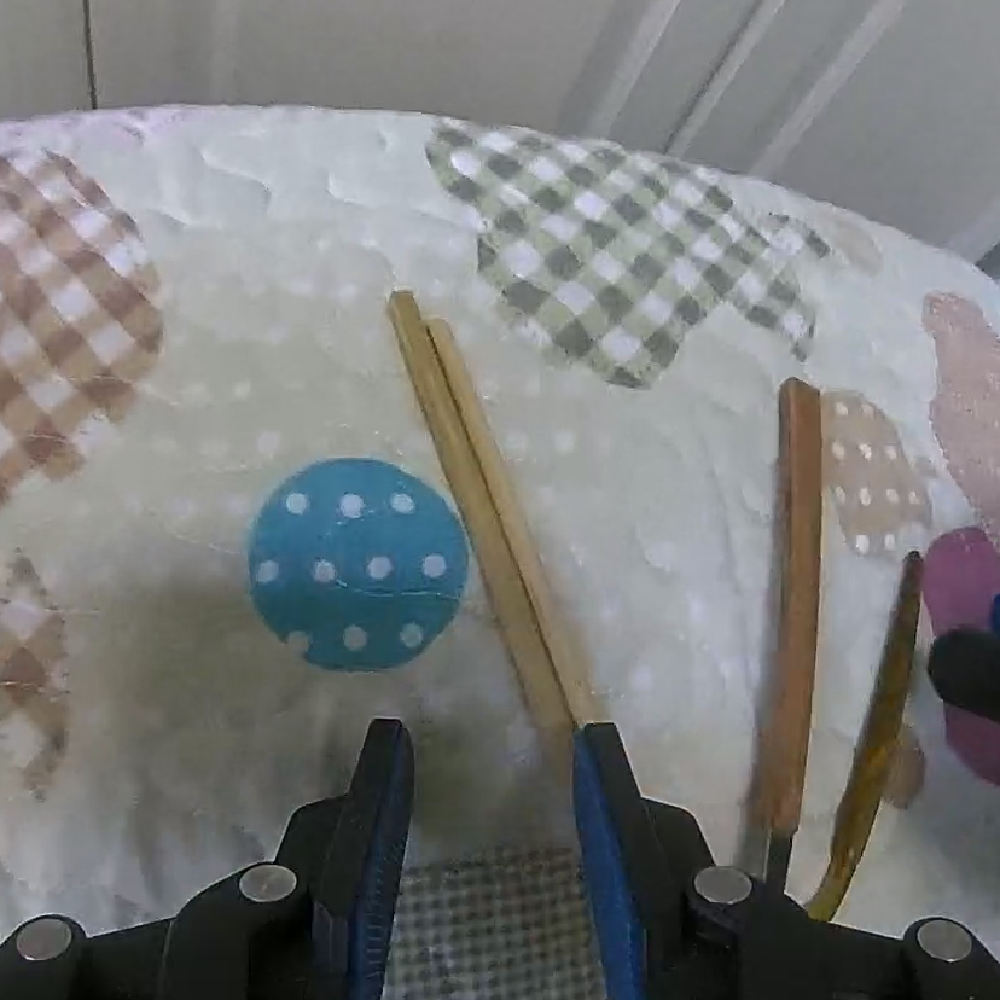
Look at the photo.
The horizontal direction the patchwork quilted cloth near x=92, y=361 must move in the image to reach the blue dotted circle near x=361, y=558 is right.
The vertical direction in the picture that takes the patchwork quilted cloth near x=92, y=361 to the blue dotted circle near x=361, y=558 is down.
